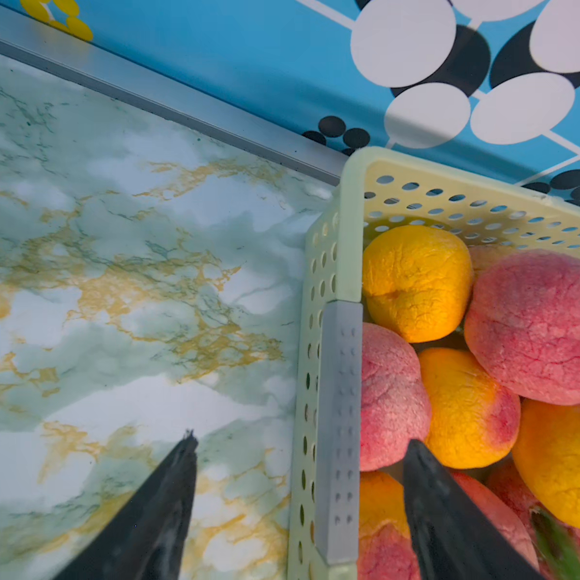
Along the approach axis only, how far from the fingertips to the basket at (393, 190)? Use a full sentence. Moving straight along its axis, the tool tip reaches the level of the basket at (393, 190) after 10.8cm.
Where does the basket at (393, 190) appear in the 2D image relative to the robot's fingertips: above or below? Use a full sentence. The basket at (393, 190) appears above the robot's fingertips in the 2D image.
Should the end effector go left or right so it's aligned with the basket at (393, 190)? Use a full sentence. To line up with the basket at (393, 190), the gripper must shift right.
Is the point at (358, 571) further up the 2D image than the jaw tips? No.
